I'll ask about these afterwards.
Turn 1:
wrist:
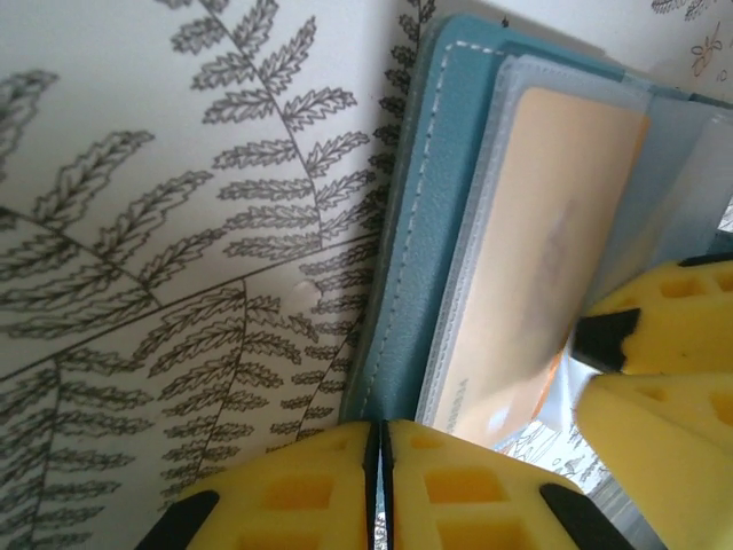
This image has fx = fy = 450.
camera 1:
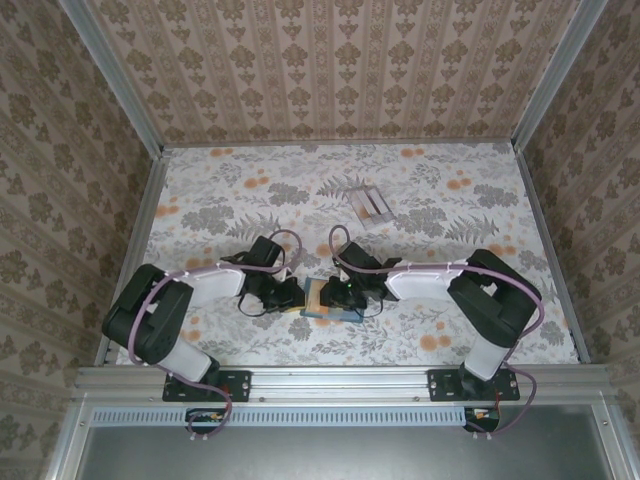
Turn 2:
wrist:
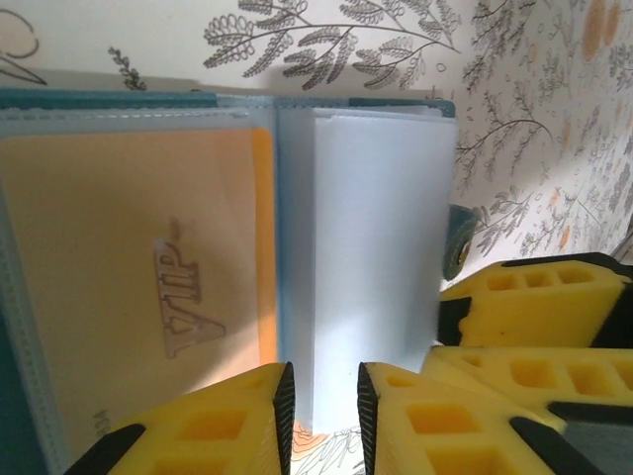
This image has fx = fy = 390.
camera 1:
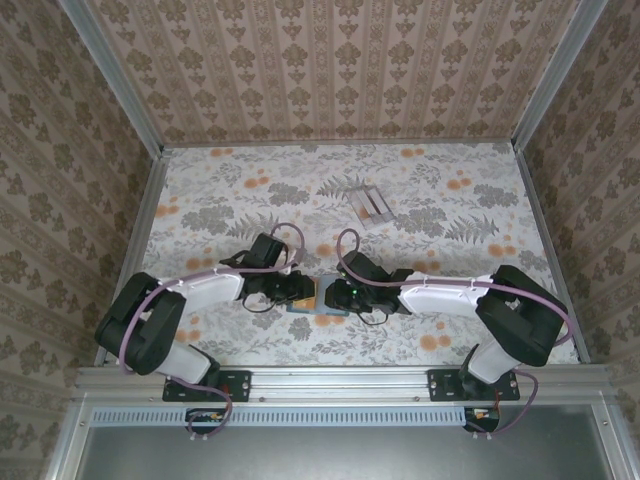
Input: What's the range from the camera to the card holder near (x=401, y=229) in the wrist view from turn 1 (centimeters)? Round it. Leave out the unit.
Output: 7
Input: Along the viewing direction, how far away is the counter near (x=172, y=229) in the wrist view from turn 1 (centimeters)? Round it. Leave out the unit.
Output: 6
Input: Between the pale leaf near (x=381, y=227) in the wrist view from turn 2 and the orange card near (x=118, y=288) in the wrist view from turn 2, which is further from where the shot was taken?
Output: pale leaf
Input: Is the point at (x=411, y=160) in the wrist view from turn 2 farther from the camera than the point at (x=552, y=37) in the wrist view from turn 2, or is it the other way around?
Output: point at (x=552, y=37) in the wrist view from turn 2
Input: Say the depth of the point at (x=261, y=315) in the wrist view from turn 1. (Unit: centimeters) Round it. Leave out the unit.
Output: 7
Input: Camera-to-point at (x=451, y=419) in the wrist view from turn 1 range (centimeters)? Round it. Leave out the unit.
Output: 10
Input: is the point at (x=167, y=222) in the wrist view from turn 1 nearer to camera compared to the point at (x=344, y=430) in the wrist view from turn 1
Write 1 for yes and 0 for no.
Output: 1
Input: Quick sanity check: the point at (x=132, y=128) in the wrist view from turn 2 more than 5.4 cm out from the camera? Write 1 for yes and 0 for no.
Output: 1
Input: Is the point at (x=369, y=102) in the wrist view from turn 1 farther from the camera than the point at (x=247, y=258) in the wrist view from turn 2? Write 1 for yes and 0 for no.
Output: 0
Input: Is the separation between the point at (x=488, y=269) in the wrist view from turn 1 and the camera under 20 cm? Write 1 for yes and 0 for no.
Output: 1
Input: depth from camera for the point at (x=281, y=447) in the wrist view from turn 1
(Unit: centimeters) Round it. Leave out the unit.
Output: 8
